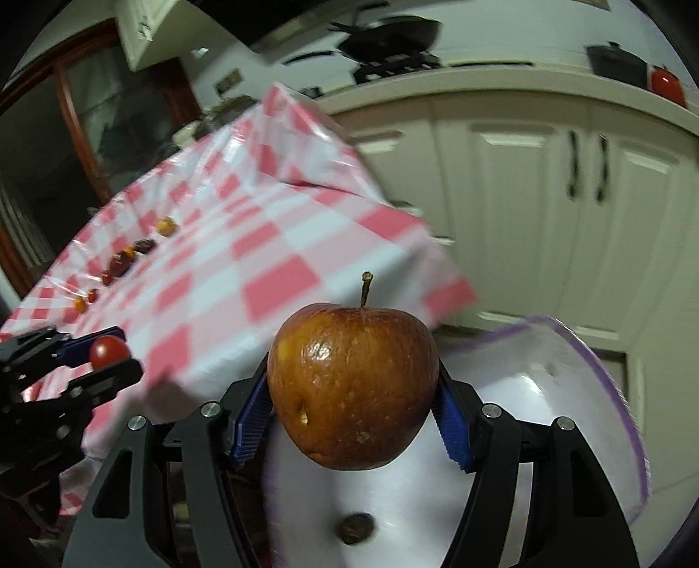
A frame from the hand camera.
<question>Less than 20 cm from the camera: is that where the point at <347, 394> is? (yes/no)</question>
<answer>Yes.</answer>
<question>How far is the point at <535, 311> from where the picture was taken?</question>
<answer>Depth: 57.7 cm.</answer>
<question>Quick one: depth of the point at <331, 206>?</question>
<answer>27.3 cm or so.</answer>
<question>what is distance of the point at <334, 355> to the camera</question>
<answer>The point at <334, 355> sits about 7.7 cm away.</answer>
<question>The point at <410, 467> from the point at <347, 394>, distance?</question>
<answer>approx 26.5 cm</answer>
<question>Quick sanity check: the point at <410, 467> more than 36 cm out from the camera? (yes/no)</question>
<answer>No.</answer>
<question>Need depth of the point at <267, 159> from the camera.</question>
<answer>Approximately 41.4 cm.</answer>
